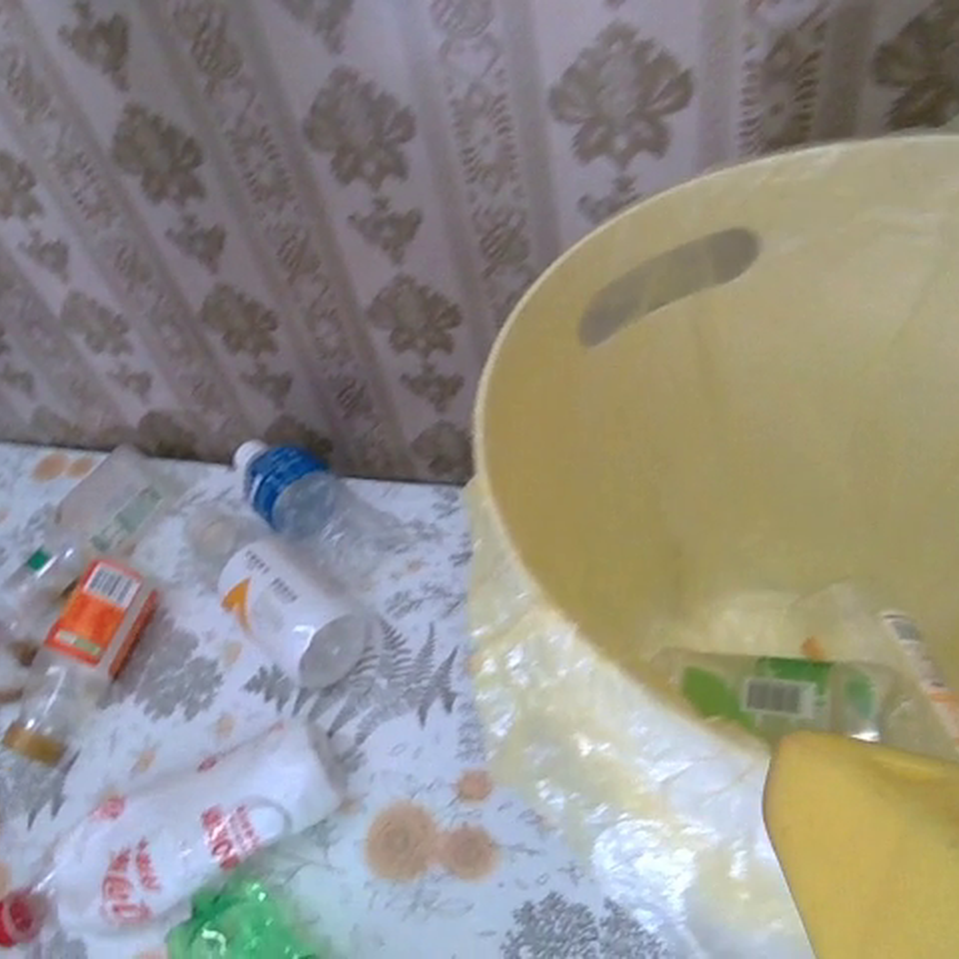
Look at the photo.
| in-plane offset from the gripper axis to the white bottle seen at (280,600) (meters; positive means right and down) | -0.06, 0.22 |
